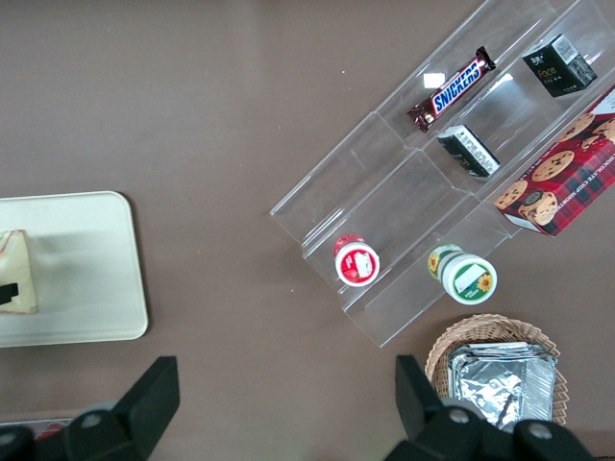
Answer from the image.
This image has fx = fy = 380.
[INFO] farther object (pixel (459,141) | pixel (483,360)): Pixel (483,360).
[INFO] true distance pixel (483,360) to pixel (485,214): 0.226 meters.
[INFO] measured depth of pixel (135,157): 0.595 meters.
